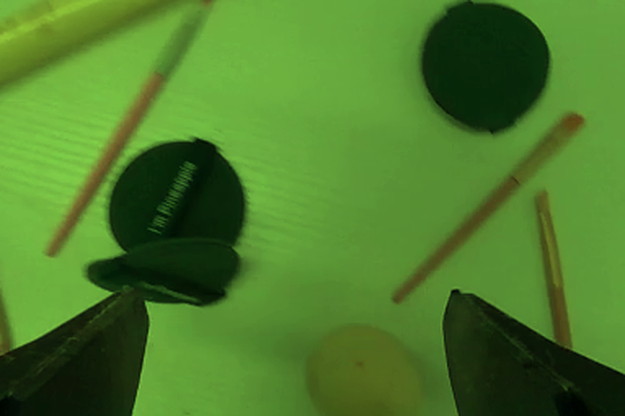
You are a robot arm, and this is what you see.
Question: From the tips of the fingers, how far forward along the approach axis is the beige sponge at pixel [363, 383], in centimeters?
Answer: Around 2.9 centimetres

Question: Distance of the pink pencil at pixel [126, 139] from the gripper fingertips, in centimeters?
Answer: Around 12.7 centimetres

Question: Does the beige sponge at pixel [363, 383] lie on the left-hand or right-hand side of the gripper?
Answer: Right

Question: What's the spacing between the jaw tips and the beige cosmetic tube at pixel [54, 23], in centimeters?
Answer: Around 15.3 centimetres

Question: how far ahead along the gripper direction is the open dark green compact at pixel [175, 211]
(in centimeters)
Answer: Around 7.6 centimetres

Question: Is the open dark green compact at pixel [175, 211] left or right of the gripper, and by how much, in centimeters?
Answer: Left 4.4 centimetres

